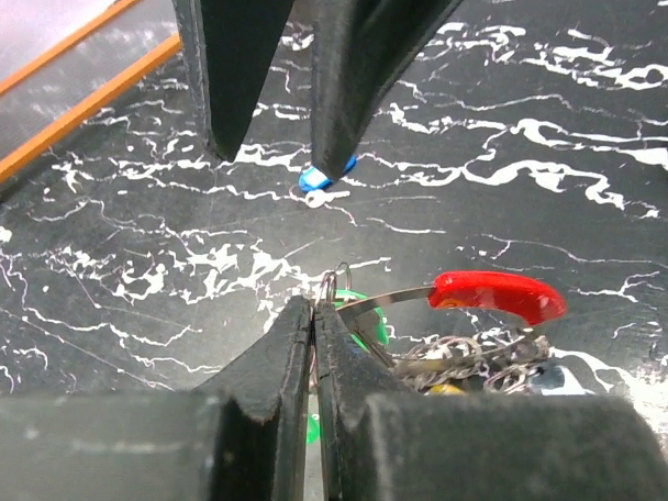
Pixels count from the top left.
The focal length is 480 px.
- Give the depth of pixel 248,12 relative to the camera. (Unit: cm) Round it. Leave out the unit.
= 14
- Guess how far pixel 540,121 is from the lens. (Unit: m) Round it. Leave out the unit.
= 0.34
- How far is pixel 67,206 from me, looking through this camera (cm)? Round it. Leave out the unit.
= 42
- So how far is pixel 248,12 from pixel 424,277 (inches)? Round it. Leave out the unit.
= 8
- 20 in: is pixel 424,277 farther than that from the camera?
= No.
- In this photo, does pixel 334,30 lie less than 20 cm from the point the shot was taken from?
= Yes.
